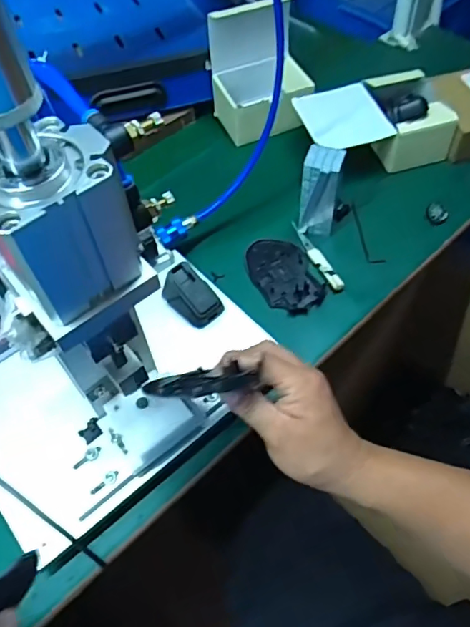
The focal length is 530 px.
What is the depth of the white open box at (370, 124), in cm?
70.3
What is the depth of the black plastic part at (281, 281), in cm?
62.7
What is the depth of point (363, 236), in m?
0.655
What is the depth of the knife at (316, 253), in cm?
63.8
